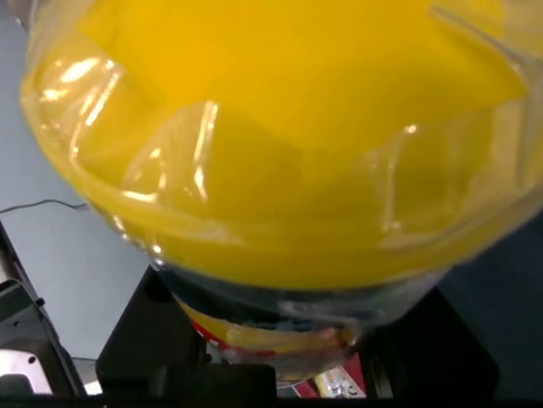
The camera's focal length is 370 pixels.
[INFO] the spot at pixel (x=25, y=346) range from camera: 363 mm.
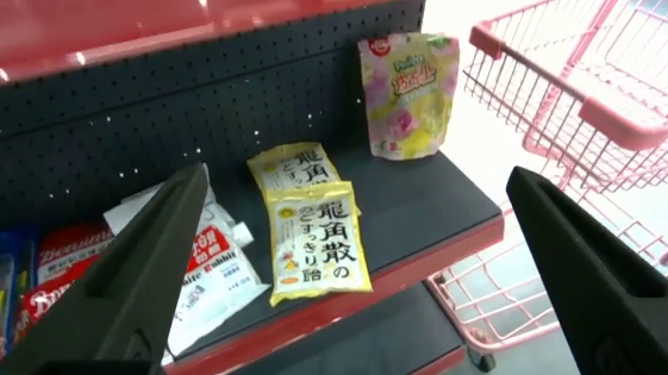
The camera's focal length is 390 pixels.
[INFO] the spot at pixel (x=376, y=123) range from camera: 656 mm.
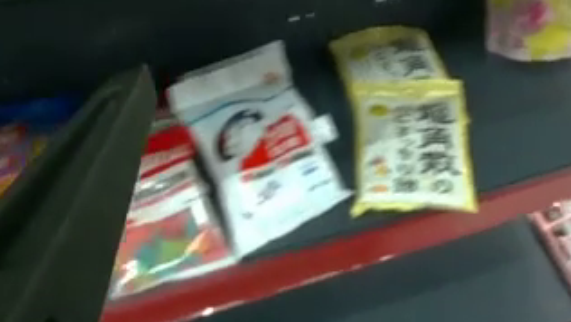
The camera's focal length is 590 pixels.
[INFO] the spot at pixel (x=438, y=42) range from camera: 791 mm.
